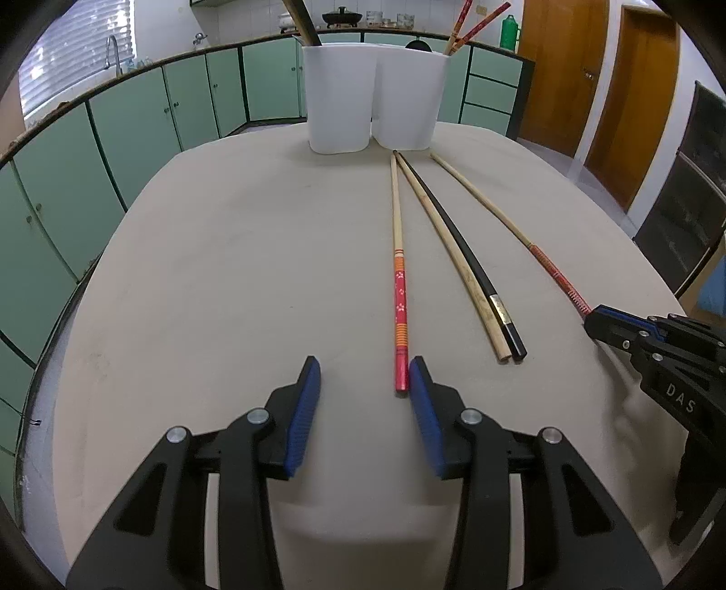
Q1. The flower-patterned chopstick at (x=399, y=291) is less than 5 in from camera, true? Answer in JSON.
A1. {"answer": false}

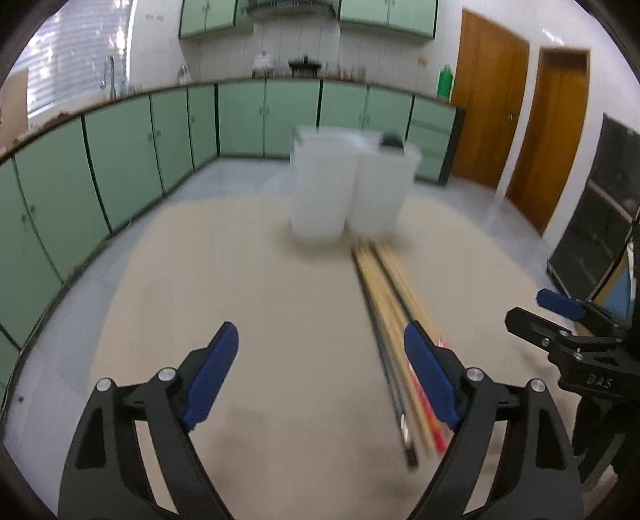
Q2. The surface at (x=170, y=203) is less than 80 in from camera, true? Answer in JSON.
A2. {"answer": true}

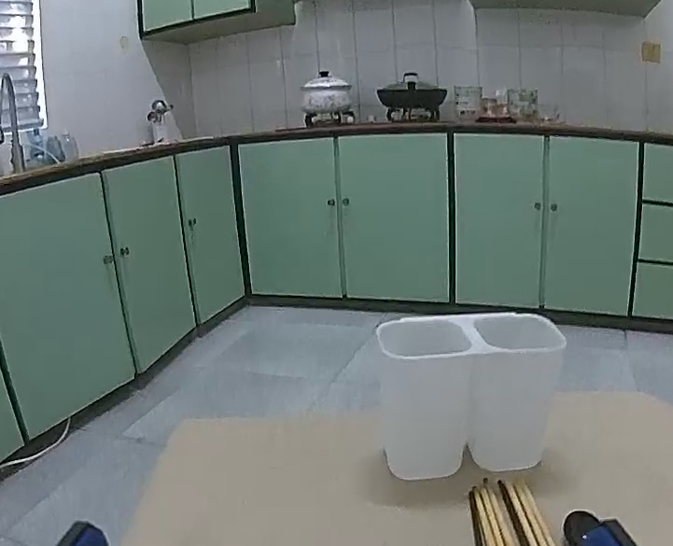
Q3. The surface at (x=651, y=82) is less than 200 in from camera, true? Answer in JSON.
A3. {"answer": true}

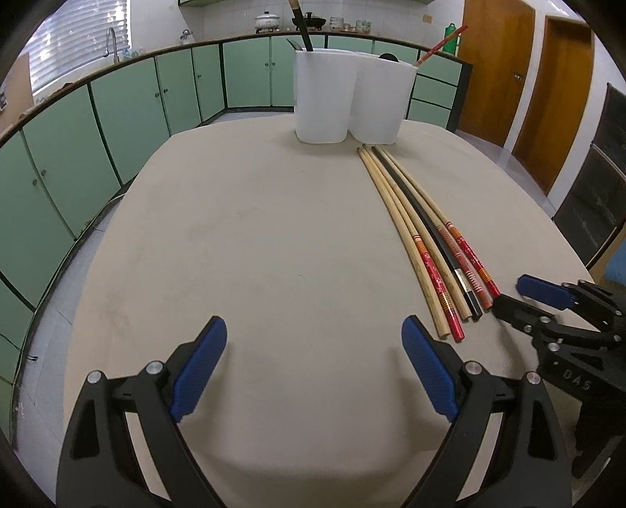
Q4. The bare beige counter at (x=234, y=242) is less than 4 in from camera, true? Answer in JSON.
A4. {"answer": false}

